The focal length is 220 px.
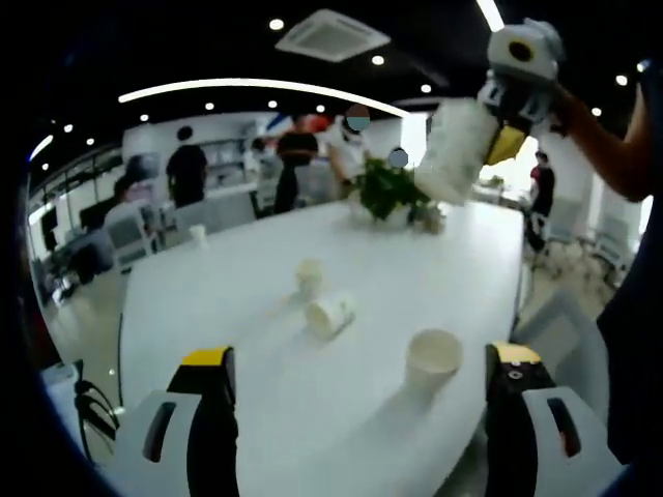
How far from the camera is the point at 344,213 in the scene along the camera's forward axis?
1.478 meters

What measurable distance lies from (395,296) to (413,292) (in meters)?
0.062

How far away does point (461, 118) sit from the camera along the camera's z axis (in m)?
0.178

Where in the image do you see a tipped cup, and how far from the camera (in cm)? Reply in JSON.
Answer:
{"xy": [329, 316], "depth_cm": 45.9}

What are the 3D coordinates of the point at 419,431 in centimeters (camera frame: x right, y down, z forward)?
(10.4, 28.0, 25.6)

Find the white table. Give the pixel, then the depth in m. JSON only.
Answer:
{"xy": [259, 342], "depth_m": 0.442}

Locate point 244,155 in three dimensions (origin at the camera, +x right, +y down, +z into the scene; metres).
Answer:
(-2.995, -2.725, 5.151)

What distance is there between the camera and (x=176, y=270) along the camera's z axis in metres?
0.725

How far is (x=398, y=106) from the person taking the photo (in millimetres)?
5600

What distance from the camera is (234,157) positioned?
194.68 inches

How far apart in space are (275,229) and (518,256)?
50.67 inches

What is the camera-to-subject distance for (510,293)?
0.586 metres

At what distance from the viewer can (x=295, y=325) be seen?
0.500 metres

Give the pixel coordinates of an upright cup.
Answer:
[433,358]

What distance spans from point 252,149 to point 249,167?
54.0 centimetres

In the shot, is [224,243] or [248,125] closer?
[224,243]

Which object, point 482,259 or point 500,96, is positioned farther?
point 482,259

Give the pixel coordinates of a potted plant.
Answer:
(388,189)

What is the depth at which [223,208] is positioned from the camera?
1.161m

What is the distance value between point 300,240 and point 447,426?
0.924 meters

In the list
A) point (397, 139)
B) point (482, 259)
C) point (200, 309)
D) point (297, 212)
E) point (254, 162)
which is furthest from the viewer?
point (397, 139)
